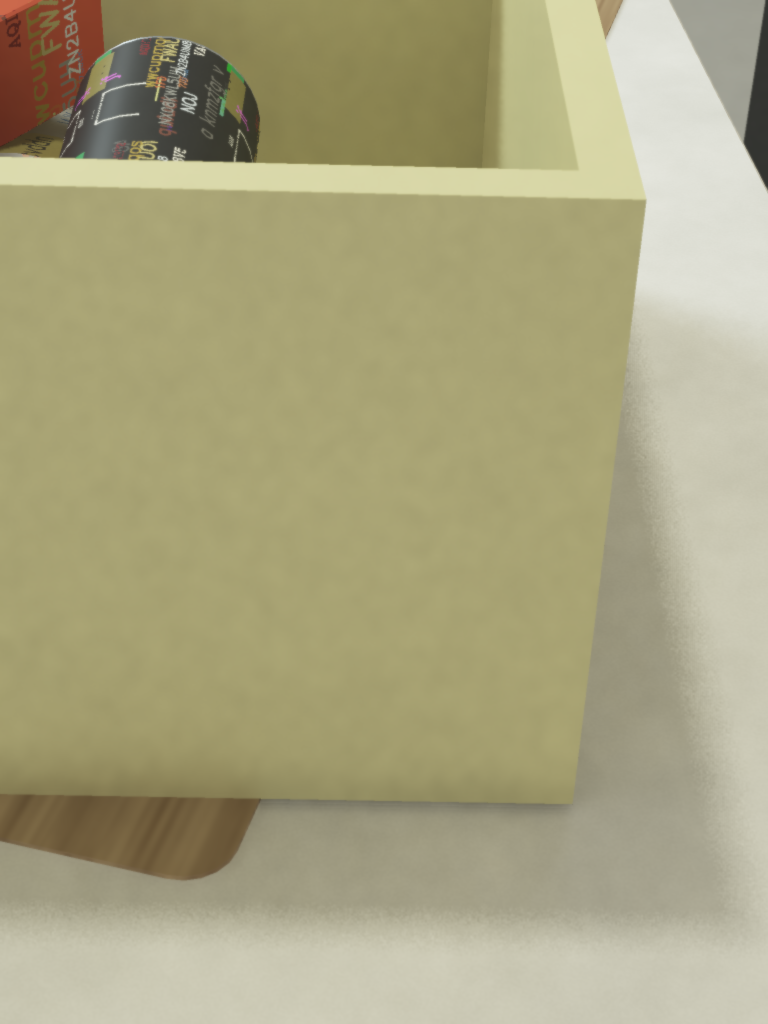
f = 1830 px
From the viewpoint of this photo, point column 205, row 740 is 45 cm away.
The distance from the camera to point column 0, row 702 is 45 cm.
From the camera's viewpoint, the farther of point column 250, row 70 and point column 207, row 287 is point column 250, row 70.
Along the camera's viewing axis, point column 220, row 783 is 46 cm out.
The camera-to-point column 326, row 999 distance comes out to 42 cm.
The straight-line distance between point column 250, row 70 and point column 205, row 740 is 29 cm.
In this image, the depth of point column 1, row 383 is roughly 39 cm.
